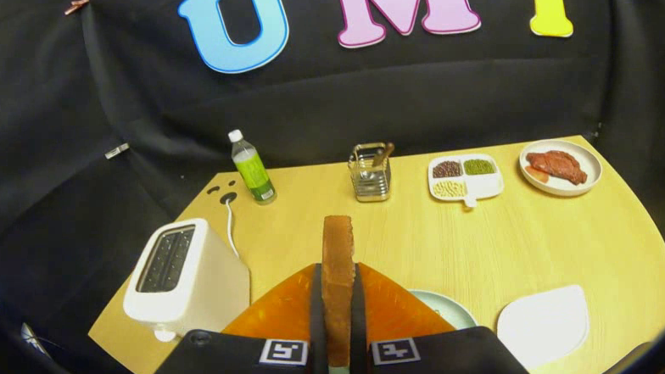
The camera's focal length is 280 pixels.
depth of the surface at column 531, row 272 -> Around 0.33 metres
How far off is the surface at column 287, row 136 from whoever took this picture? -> Around 0.77 metres
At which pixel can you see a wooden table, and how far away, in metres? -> column 469, row 248, 0.42 metres
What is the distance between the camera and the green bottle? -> Around 0.62 metres
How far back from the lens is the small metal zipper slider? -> I can't answer that: there isn't a small metal zipper slider in the photo.
